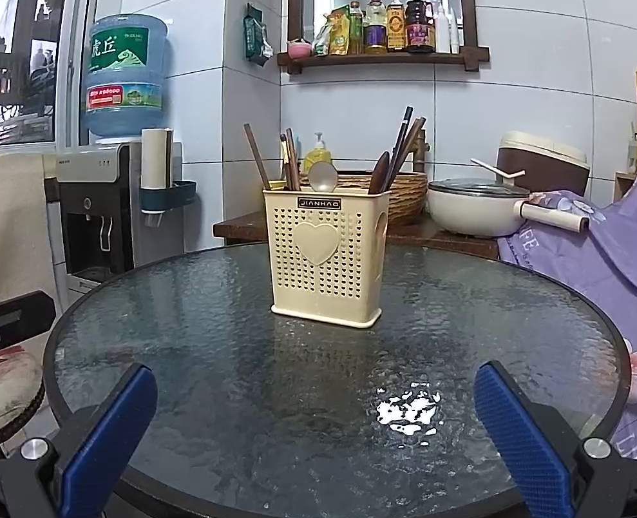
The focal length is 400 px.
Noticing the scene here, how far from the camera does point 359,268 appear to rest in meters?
0.448

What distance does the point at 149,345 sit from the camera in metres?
0.410

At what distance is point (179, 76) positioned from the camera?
3.768 feet

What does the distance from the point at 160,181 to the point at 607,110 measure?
1503 mm

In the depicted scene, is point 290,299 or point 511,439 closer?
point 511,439

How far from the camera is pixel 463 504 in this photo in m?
0.201

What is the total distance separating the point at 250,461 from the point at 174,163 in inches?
43.81

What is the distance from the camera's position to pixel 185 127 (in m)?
1.185

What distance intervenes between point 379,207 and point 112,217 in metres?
0.875

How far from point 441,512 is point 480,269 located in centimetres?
58.0

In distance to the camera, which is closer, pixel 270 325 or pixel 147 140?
pixel 270 325

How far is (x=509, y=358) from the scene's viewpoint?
0.382 m

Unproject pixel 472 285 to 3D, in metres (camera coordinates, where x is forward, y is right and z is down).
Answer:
(0.619, 0.254, 0.045)

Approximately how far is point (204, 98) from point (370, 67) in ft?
2.022

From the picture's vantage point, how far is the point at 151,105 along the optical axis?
1074 mm

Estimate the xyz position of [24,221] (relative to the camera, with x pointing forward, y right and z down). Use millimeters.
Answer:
(982, -913, -110)

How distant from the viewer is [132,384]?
10.0 centimetres

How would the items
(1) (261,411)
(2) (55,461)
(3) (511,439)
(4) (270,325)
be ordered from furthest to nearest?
(4) (270,325)
(1) (261,411)
(3) (511,439)
(2) (55,461)

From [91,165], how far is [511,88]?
4.539ft

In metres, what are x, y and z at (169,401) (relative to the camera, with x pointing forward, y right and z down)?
(0.312, -0.129, 0.124)

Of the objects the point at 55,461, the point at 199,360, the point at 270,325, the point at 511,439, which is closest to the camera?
the point at 55,461

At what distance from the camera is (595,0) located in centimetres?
95.1

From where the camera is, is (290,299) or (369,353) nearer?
(369,353)
